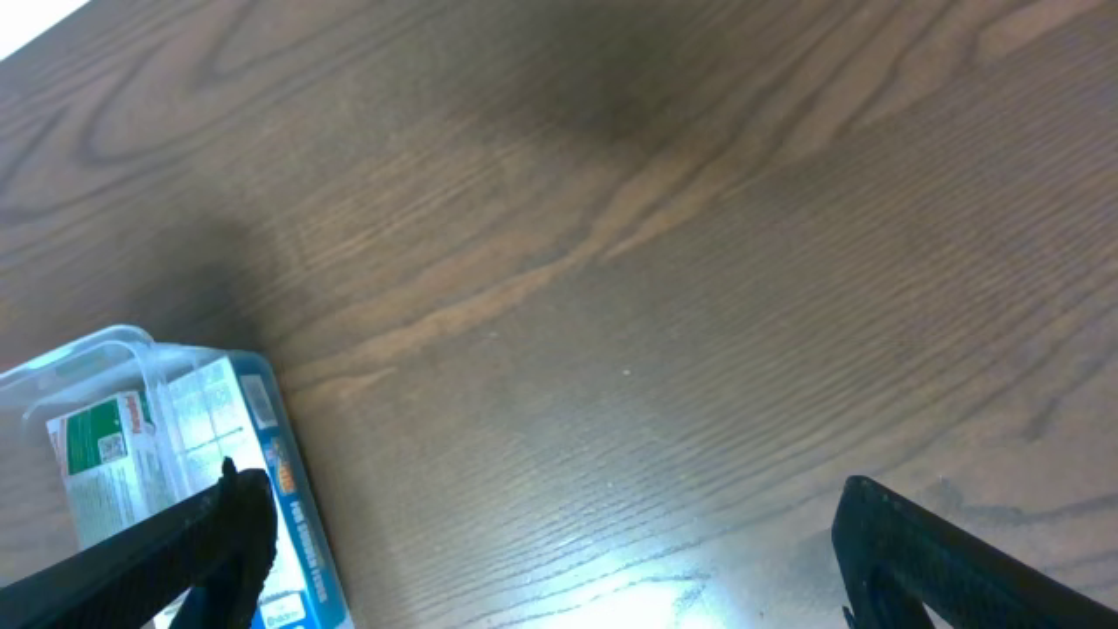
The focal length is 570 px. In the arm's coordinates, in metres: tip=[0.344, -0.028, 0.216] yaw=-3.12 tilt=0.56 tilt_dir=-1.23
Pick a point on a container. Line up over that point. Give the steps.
Container: pixel (196, 392)
Spot straight below the gripper: (635, 415)
Gap right in the picture: about -0.246 m
Gap up in the picture: about 0.011 m
Picture right, in the arm's axes = (cos(yaw), sin(yaw)) = (cos(-3.12), sin(-3.12)) = (-1.000, -0.022)
Picture up, in the arm's axes = (-sin(yaw), cos(yaw)) = (0.022, -1.000)
Move = gap right * picture right + gap up * picture up = -0.246 * (-1.000, -0.022) + 0.011 * (0.022, -1.000) = (0.246, -0.006) m
Target = tip + move = (0.344, -0.028) + (0.246, -0.006) = (0.590, -0.034) m
Distance to move = sqrt(0.246^2 + (-0.006)^2) = 0.246 m
Lined up before moving (within 0.02 m)? 0.246 >= 0.02, so no
